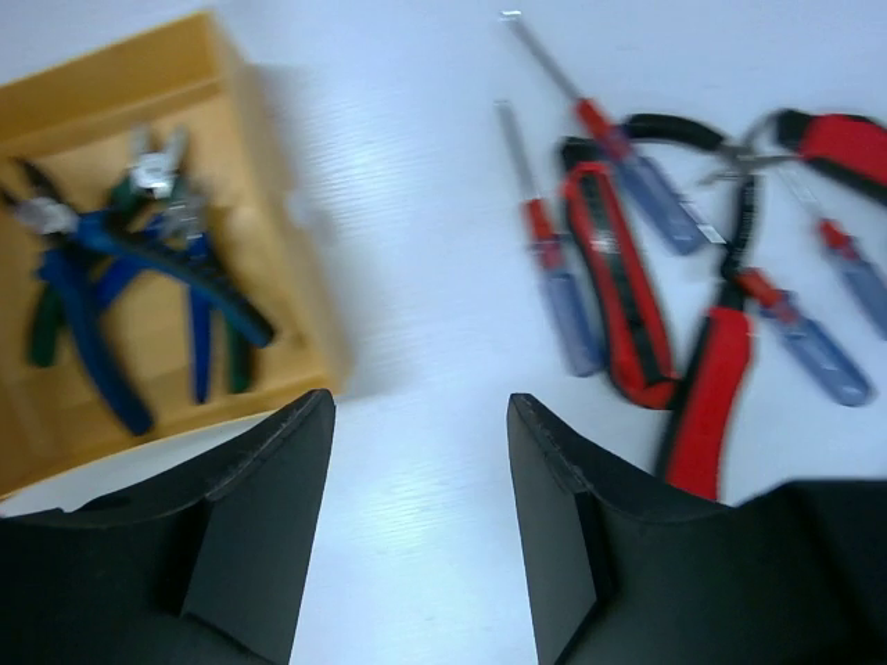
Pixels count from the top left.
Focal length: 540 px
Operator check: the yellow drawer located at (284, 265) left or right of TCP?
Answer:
left
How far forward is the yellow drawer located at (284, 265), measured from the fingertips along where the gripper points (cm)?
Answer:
9.8 cm
